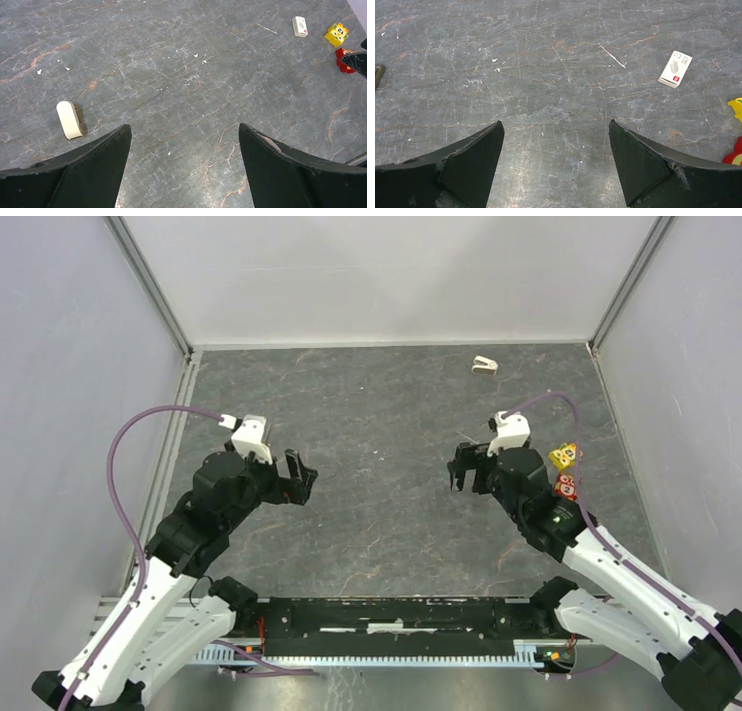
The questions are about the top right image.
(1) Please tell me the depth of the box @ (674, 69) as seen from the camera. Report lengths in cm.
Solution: Looks like 30.1 centimetres.
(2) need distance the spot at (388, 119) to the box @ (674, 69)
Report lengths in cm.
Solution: Approximately 55.5 centimetres.
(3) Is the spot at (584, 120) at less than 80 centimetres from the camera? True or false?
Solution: True.
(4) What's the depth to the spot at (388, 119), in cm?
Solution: Estimated at 38.4 centimetres.
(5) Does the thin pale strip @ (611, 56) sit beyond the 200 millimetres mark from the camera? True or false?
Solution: True.
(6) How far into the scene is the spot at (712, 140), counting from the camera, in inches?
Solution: Roughly 11.0 inches.
